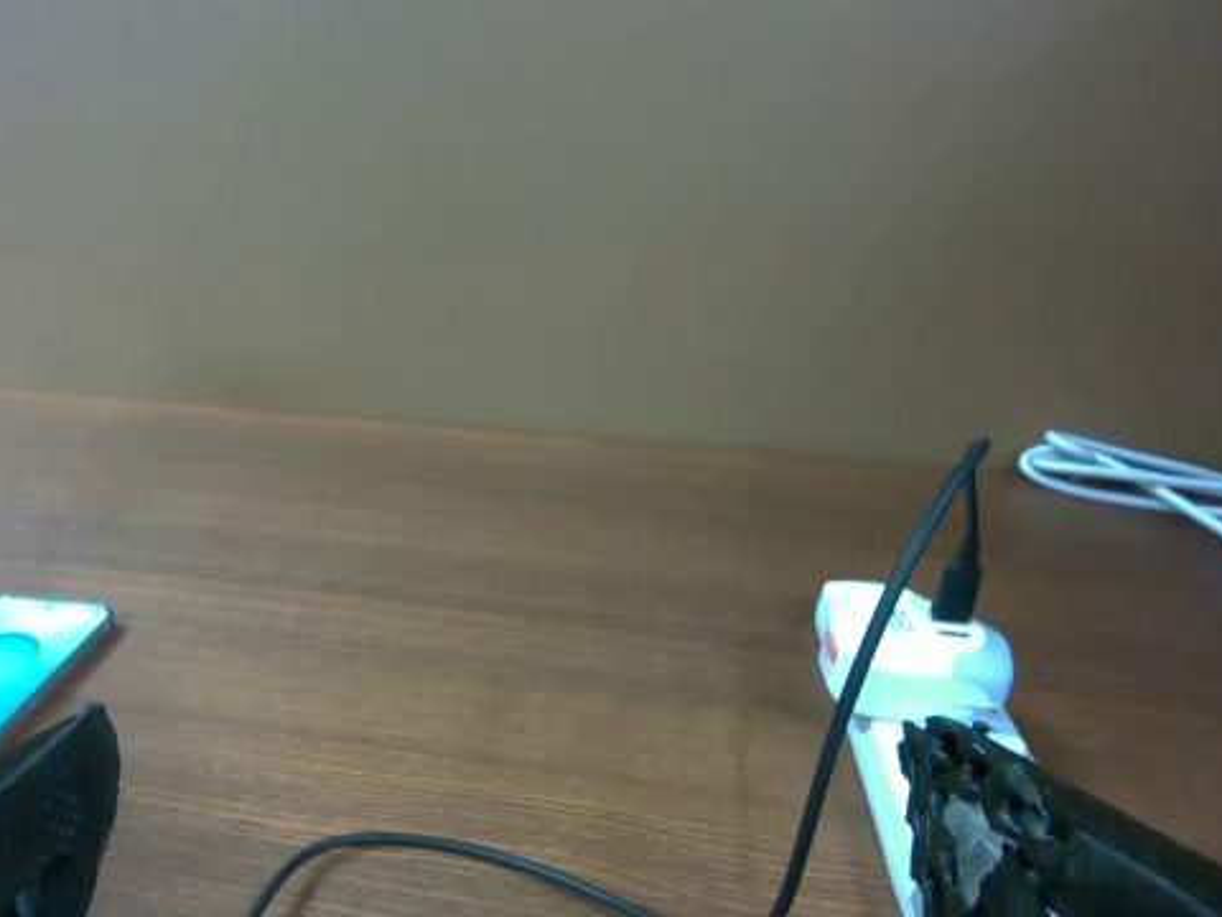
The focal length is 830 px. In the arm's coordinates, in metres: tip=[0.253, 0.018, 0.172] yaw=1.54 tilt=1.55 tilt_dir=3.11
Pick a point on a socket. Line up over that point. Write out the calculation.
Socket: at (920, 689)
Spot straight below the gripper: below the image
Error right in the image: about 0.164 m
Error up in the image: about 0.181 m
Image right, in the arm's axes = (cos(yaw), sin(yaw)) = (cos(1.54), sin(1.54)) = (0.031, 1.000)
Image up, in the arm's axes = (-sin(yaw), cos(yaw)) = (-1.000, 0.031)
Move = error right * image right + error up * image up = 0.164 * (0.031, 1.000) + 0.181 * (-1.000, 0.031) = (-0.176, 0.170) m
New position = tip + move = (0.253, 0.018) + (-0.176, 0.170) = (0.077, 0.188) m
Distance to move = sqrt((-0.176)^2 + 0.170^2) = 0.245 m
Lined up to begin with (within 0.02 m)? 0.245 >= 0.02, so no
